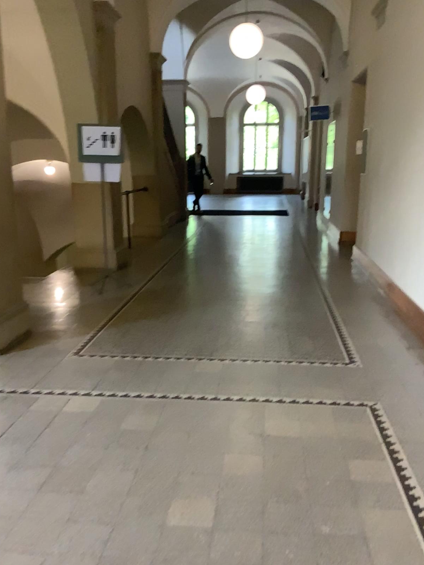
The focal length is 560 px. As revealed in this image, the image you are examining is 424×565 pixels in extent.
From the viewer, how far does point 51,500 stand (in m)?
2.43

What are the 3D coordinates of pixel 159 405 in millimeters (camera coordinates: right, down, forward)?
(-323, 757, 3437)

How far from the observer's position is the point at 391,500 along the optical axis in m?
2.44

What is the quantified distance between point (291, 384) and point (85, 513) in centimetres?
181

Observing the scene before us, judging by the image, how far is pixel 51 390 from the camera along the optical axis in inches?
145

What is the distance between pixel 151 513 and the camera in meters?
2.35

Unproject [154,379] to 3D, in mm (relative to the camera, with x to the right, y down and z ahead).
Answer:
(-398, 667, 3856)

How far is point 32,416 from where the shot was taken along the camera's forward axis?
3.27 m

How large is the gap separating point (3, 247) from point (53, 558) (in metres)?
2.97

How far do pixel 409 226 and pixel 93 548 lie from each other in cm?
375

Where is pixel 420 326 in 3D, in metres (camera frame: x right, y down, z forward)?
(1.65, 0.35, 4.44)

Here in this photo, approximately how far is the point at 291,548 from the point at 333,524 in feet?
0.79

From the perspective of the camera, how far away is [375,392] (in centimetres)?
365

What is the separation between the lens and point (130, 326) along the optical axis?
4982 millimetres

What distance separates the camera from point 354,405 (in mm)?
3442

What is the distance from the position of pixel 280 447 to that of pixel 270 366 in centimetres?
123

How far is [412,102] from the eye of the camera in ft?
15.9

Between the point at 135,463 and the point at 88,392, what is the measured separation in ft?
3.27
